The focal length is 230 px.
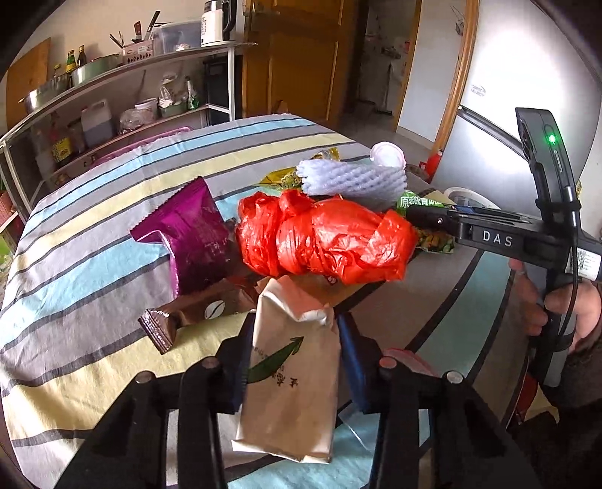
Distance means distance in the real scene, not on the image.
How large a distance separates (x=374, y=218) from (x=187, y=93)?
1.254 meters

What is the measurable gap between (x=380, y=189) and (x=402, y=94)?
2596 millimetres

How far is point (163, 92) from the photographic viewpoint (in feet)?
2.432

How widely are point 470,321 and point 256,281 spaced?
168 mm

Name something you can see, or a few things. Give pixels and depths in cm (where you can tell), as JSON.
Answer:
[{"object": "fridge", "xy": [527, 94]}, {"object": "purple wrapper", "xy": [192, 233], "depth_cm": 12.8}, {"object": "beige paper packet", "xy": [290, 376], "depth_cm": 8.9}, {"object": "crumpled red plastic bag", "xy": [324, 241], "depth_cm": 11.6}, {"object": "brown wrapper", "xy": [196, 312], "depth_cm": 11.5}]

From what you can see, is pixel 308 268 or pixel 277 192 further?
pixel 277 192

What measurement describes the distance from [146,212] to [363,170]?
0.211 meters

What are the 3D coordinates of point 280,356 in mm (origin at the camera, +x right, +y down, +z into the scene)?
(-7, 42, 94)

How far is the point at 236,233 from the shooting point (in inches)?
5.69

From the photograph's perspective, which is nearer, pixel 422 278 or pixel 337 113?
pixel 422 278

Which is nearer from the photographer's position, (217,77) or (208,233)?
(208,233)

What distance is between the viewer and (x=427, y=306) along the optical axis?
14.9 cm

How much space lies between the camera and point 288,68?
0.941m

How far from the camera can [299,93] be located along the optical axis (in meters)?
1.111

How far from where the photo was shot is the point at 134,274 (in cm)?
14.7

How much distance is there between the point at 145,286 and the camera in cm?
14.1

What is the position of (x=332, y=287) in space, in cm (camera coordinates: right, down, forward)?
(2.4, 1.9, 15.6)

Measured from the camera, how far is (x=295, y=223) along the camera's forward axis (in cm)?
12.2
